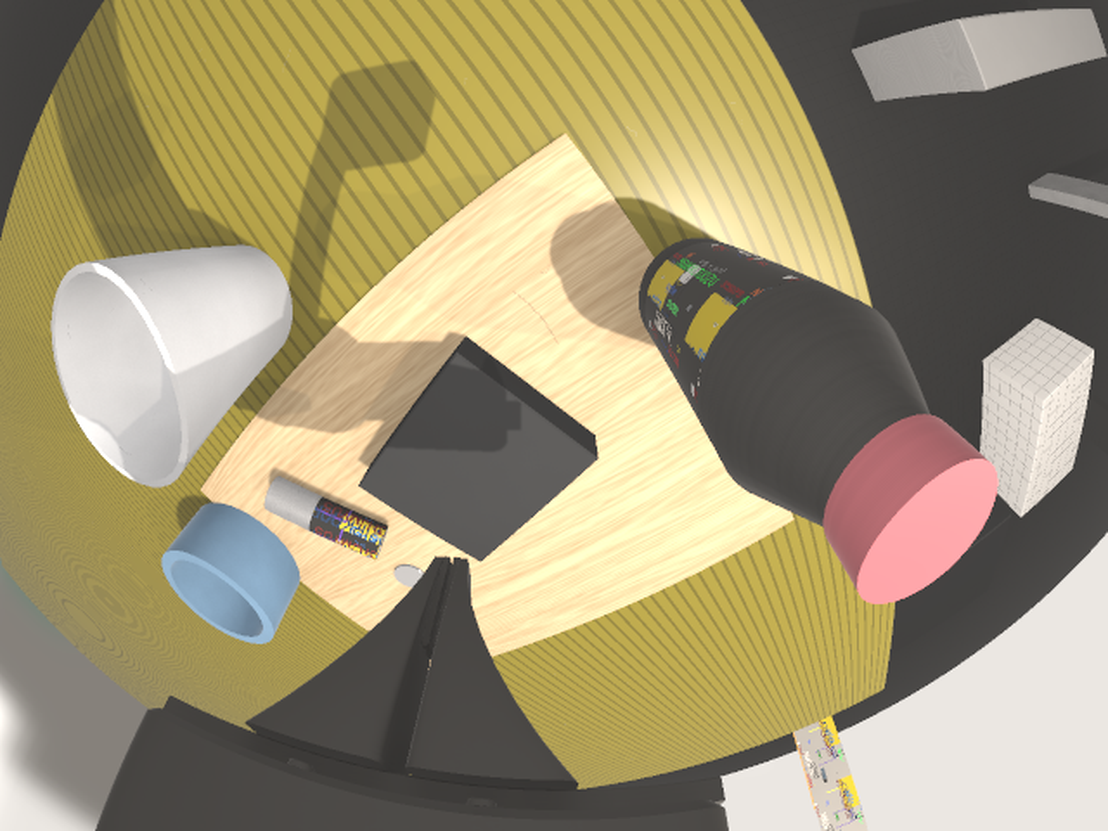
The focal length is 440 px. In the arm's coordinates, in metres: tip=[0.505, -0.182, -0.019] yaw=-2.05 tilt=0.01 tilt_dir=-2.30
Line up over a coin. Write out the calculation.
Coin: at (407, 575)
Where the gripper would land: (485, 437)
Gap right in the picture ≈ -0.060 m
Gap up in the picture ≈ -0.115 m
Picture right, in the arm's axes = (cos(yaw), sin(yaw)) = (cos(-2.05), sin(-2.05)) = (-0.461, -0.887)
Picture up, in the arm's axes = (-sin(yaw), cos(yaw)) = (0.887, -0.461)
Move = gap right × picture right + gap up × picture up = -0.060 × (-0.461, -0.887) + (-0.115) × (0.887, -0.461) = (-0.074, 0.106) m
New position = tip + move = (0.505, -0.182) + (-0.074, 0.106) = (0.431, -0.076) m
Distance to move = √((-0.074)² + 0.106²) = 0.129 m
Lined up before the move (within 0.02 m)? 0.129 ≥ 0.02, so no
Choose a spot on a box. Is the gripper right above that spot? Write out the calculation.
Box: at (478, 454)
Where the gripper would land: (485, 437)
Gap right in the picture ≈ -0.003 m
Gap up in the picture ≈ -0.009 m
Picture right, in the arm's axes = (cos(yaw), sin(yaw)) = (cos(-2.05), sin(-2.05)) = (-0.461, -0.887)
Picture up, in the arm's axes = (-sin(yaw), cos(yaw)) = (0.887, -0.461)
Move = gap right × picture right + gap up × picture up = -0.003 × (-0.461, -0.887) + (-0.009) × (0.887, -0.461) = (-0.007, 0.007) m
New position = tip + move = (0.505, -0.182) + (-0.007, 0.007) = (0.498, -0.175) m
Distance to move = √((-0.007)² + 0.007²) = 0.010 m
Lined up (within 0.02 m)? 0.010 < 0.02, so yes
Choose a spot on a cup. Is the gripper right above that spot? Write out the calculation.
Cup: at (196, 334)
Where the gripper would land: (485, 437)
Gap right in the picture ≈ -0.083 m
Gap up in the picture ≈ 0.064 m
Picture right, in the arm's axes = (cos(yaw), sin(yaw)) = (cos(-2.05), sin(-2.05)) = (-0.461, -0.887)
Picture up, in the arm's axes = (-sin(yaw), cos(yaw)) = (0.887, -0.461)
Move = gap right × picture right + gap up × picture up = -0.083 × (-0.461, -0.887) + 0.064 × (0.887, -0.461) = (0.095, 0.044) m
New position = tip + move = (0.505, -0.182) + (0.095, 0.044) = (0.600, -0.138) m
Distance to move = √(0.095² + 0.044²) = 0.105 m
Lined up (within 0.02 m)? 0.105 ≥ 0.02, so no
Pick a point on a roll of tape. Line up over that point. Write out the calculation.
Roll of tape: at (236, 561)
Where the gripper would land: (485, 437)
Gap right in the picture ≈ -0.159 m
Gap up in the picture ≈ -0.085 m
Picture right, in the arm's axes = (cos(yaw), sin(yaw)) = (cos(-2.05), sin(-2.05)) = (-0.461, -0.887)
Picture up, in the arm's axes = (-sin(yaw), cos(yaw)) = (0.887, -0.461)
Move = gap right × picture right + gap up × picture up = -0.159 × (-0.461, -0.887) + (-0.085) × (0.887, -0.461) = (-0.002, 0.180) m
New position = tip + move = (0.505, -0.182) + (-0.002, 0.180) = (0.503, -0.002) m
Distance to move = √((-0.002)² + 0.180²) = 0.180 m
Lined up before the move (within 0.02 m)? 0.180 ≥ 0.02, so no
